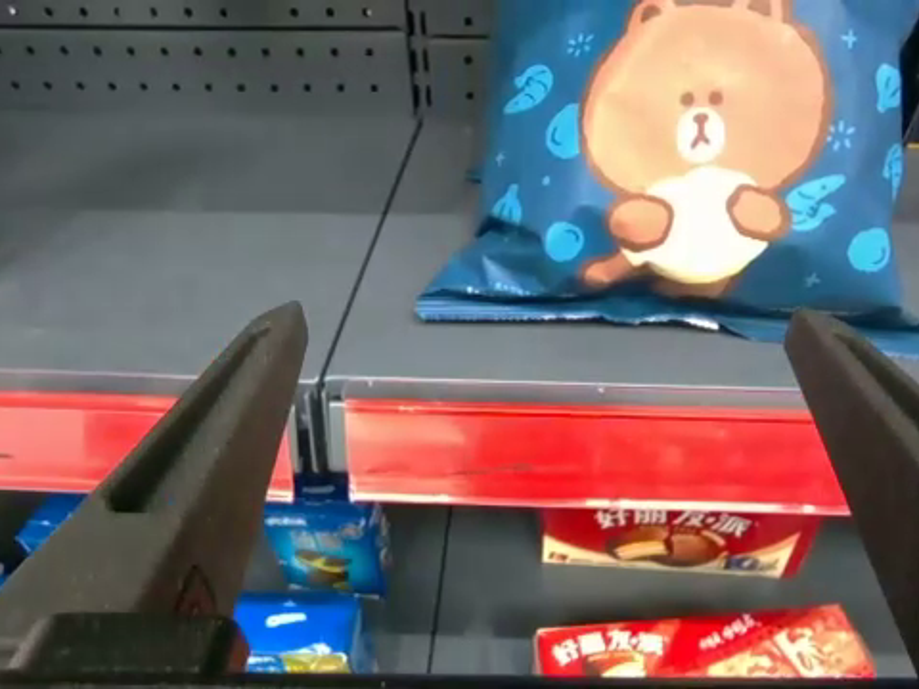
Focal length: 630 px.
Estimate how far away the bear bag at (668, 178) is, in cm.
22.7
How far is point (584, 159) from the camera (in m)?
0.218
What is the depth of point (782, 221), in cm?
21.4
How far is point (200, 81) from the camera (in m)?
0.438
